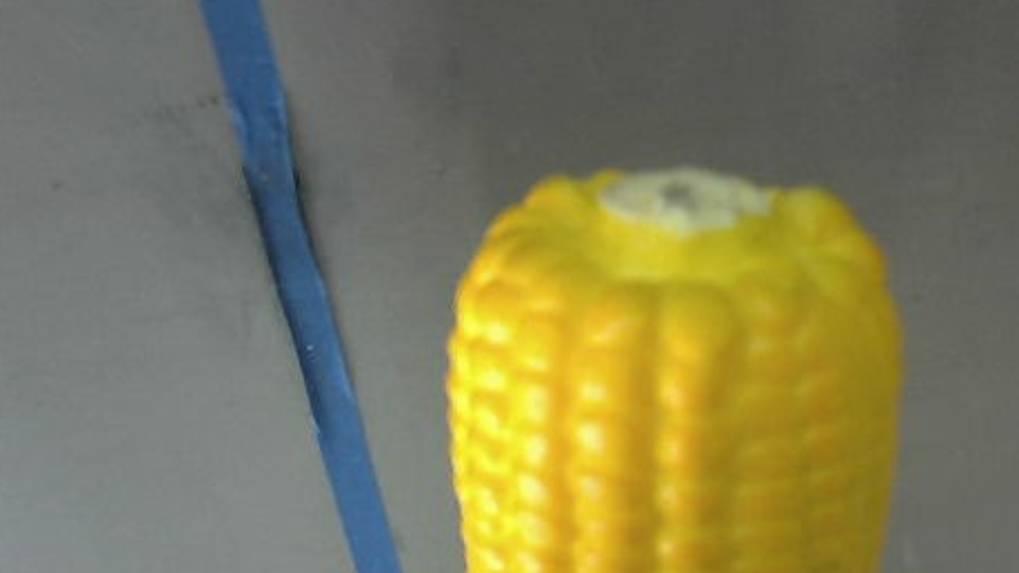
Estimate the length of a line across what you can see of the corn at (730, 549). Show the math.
Actual span ≈ 4.8 cm
Endpoints: (467, 549), (878, 549)
Span in pixels = 878 − 467 = 411 px
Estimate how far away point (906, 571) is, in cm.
27.7
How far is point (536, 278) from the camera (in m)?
0.10
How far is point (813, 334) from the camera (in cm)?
10.1
